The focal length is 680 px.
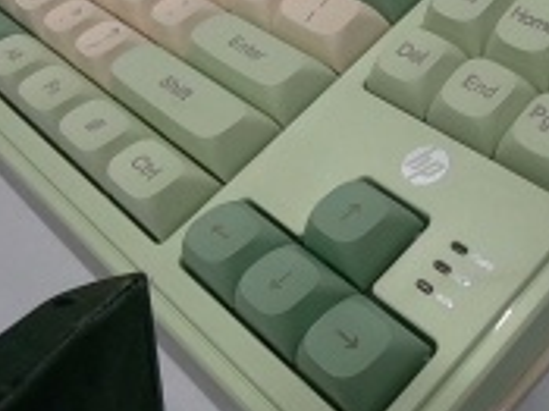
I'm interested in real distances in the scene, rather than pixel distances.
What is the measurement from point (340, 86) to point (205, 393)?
0.245 ft

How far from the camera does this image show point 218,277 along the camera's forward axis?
13.6 centimetres

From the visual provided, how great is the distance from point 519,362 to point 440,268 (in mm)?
23

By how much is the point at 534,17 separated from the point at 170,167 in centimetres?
8.4

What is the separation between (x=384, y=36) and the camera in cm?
16.4

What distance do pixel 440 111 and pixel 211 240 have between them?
2.09 inches

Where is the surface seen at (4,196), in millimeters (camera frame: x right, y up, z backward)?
(-75, 2, -216)

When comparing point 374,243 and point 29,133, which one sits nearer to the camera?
point 374,243

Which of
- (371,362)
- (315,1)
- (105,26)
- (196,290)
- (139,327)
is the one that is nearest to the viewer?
(139,327)

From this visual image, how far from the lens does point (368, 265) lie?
127 mm

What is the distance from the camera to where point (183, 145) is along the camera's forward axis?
0.17m

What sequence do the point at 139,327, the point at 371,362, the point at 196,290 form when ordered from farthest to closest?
the point at 196,290
the point at 371,362
the point at 139,327

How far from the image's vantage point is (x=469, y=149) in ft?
0.45

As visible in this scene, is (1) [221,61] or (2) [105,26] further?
(2) [105,26]

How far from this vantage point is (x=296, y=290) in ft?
0.41

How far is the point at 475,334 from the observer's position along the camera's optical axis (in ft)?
0.37

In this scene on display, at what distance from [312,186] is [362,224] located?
0.02m

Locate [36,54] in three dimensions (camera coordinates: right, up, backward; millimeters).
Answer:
(-62, 40, -203)

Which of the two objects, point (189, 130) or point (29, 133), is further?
point (29, 133)

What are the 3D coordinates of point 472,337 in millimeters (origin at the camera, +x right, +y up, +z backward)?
(34, -23, -113)

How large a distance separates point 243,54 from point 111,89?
3.8 centimetres

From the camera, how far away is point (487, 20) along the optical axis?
14.5 centimetres

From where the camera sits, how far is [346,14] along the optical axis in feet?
0.54
